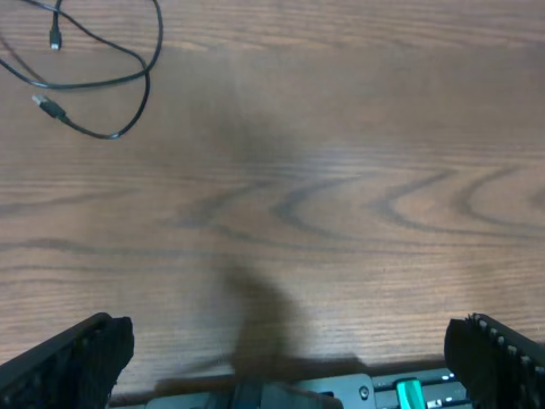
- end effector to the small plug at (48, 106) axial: 34.8 centimeters
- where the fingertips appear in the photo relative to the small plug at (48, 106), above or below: below
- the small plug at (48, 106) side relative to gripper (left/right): left
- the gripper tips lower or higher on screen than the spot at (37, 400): higher
